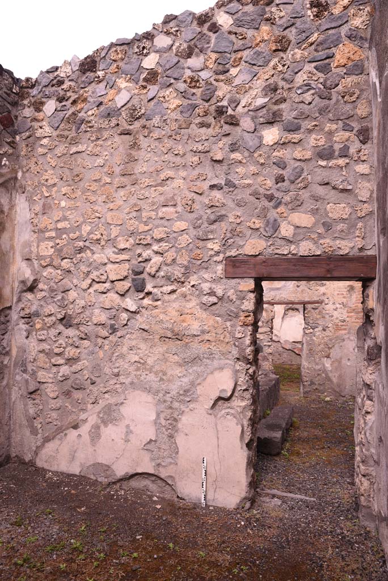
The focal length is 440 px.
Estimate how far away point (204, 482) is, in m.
3.484
